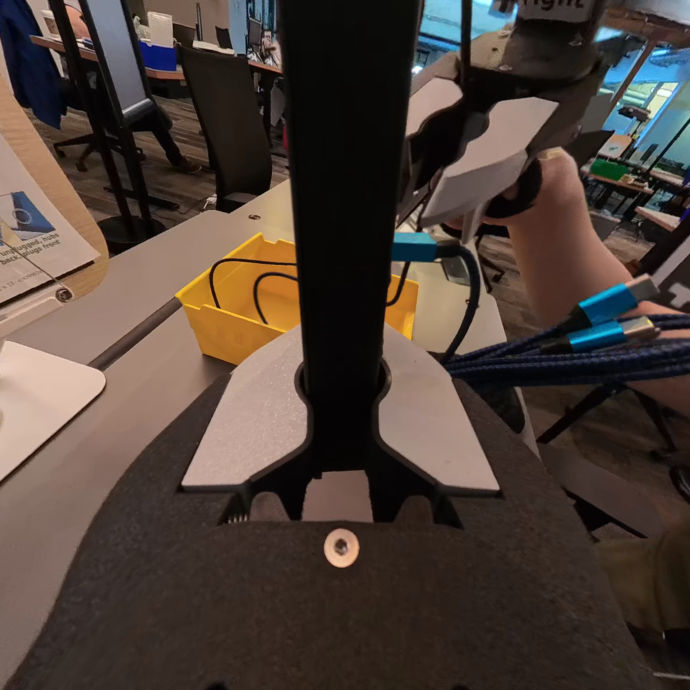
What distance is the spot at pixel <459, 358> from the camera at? ~0.14 metres
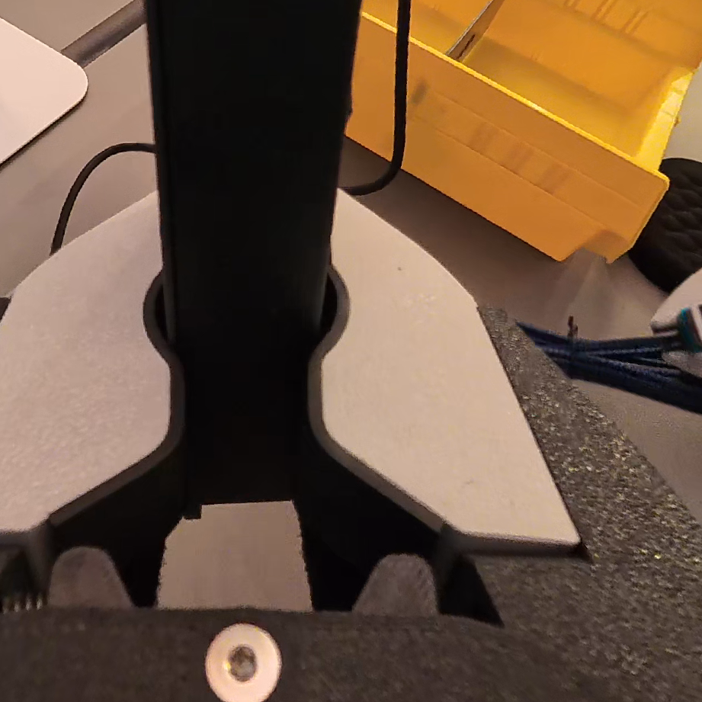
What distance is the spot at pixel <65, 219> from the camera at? ~0.33 metres
